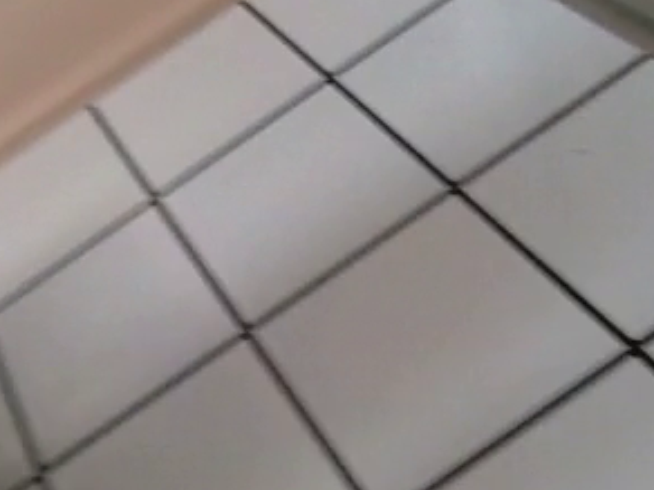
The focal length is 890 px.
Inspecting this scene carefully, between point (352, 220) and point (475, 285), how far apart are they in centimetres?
6.4

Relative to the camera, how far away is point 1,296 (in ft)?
1.344

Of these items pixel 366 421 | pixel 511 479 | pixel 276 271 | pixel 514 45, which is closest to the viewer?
pixel 511 479

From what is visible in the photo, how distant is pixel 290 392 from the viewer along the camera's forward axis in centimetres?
32.6

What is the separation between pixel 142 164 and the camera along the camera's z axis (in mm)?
436

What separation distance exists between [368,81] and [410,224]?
92 mm

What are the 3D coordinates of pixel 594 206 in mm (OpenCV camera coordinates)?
(97, -13, 338)

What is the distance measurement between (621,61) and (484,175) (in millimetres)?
75

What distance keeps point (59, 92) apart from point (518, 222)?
284 mm

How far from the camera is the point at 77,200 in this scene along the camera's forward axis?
43.5cm

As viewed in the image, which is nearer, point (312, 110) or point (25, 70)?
point (312, 110)

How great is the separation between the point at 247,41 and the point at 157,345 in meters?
0.185

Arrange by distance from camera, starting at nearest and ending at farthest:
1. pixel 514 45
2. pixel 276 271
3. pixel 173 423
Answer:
pixel 173 423 < pixel 276 271 < pixel 514 45

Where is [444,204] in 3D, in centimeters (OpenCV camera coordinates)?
(4.6, -1.5, 36.0)

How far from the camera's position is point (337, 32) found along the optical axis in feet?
1.482

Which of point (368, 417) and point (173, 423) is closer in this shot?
point (368, 417)

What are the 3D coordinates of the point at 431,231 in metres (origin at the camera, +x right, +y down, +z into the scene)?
(0.040, -0.005, 0.354)

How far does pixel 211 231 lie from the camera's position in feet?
1.286

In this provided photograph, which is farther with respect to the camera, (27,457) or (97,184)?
(97,184)

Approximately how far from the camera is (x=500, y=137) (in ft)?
1.226

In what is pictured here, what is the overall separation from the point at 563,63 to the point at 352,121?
9.1cm

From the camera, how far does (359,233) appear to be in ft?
1.197

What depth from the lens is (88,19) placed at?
0.495 meters
